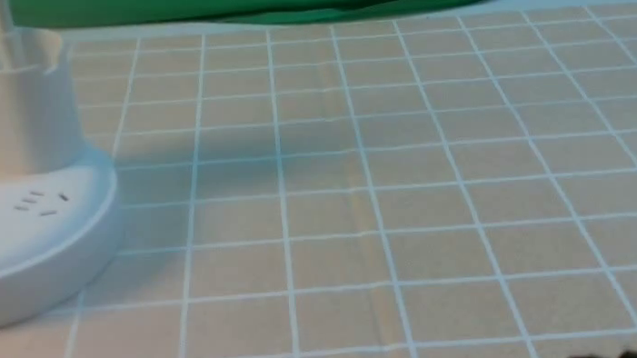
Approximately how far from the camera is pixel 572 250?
39.4 centimetres

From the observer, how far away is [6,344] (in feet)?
1.137

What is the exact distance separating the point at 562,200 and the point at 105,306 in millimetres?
234

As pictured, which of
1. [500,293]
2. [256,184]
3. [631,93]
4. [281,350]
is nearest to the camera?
[281,350]

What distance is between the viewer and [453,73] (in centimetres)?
55.0

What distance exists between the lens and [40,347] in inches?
13.56

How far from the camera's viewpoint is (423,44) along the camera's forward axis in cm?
58.6

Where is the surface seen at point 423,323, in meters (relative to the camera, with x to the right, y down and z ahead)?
(0.045, 0.062, 0.354)

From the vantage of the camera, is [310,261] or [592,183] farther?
[592,183]

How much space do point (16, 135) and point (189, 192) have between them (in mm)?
94

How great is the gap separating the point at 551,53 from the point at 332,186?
21.8 centimetres

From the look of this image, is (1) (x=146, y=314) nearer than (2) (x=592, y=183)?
Yes

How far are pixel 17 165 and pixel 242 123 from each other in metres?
0.147

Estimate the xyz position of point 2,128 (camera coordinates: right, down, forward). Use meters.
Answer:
(-0.149, -0.024, 0.385)

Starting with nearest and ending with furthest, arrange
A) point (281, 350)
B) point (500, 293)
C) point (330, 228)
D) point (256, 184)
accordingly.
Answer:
point (281, 350) < point (500, 293) < point (330, 228) < point (256, 184)

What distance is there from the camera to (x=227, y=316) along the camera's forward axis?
0.359 m

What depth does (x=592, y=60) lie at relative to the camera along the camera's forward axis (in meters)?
0.562

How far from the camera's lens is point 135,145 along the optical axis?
0.480m

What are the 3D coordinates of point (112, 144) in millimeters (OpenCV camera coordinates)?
(-121, -20, 481)

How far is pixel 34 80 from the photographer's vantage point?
37.3 centimetres

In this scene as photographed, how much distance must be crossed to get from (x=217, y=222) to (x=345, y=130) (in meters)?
0.112

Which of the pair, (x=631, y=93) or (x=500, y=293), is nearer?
(x=500, y=293)

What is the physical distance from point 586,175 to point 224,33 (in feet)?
0.948
